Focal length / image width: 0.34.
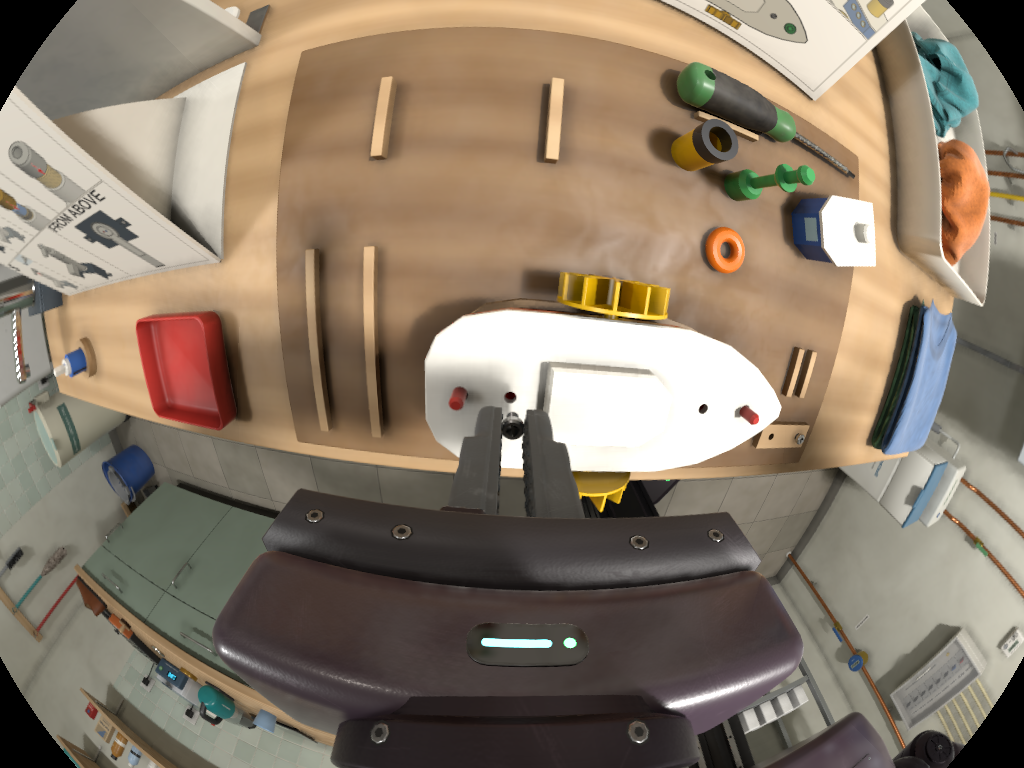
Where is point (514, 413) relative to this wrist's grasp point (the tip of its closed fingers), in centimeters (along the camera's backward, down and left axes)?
(-0.7, -0.6, -0.1)

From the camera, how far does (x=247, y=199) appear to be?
200mm

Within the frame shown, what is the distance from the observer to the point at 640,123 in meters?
0.178

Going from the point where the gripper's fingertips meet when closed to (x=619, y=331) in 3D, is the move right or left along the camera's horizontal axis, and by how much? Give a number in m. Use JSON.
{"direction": "right", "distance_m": 0.057}

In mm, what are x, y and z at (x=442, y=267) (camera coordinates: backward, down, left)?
(-215, -75, 45)

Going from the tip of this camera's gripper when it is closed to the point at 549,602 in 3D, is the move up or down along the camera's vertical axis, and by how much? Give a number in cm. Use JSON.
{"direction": "down", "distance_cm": 1.8}

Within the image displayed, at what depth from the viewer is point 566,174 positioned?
0.193m

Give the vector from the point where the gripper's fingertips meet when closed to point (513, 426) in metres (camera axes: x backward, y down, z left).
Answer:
(0.002, 0.000, 0.000)

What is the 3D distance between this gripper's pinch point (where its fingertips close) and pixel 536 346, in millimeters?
46

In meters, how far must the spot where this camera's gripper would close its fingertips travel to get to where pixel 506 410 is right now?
0.034

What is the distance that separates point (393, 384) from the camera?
0.801 ft

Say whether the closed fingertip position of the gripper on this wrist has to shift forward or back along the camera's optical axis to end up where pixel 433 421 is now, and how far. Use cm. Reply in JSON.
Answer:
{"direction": "forward", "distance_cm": 3.5}

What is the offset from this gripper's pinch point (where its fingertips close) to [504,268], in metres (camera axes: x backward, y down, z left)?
(-0.053, -0.094, 0.005)

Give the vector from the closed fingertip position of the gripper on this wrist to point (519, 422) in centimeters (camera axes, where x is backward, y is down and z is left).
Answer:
(0.5, -0.3, -0.3)

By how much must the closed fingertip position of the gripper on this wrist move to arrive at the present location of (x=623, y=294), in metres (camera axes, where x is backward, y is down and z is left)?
(-0.014, -0.068, -0.059)

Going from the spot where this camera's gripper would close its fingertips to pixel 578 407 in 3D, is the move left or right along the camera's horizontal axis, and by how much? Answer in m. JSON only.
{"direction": "right", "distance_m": 0.035}

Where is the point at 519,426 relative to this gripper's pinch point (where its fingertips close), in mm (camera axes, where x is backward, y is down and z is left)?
(5, -1, -3)
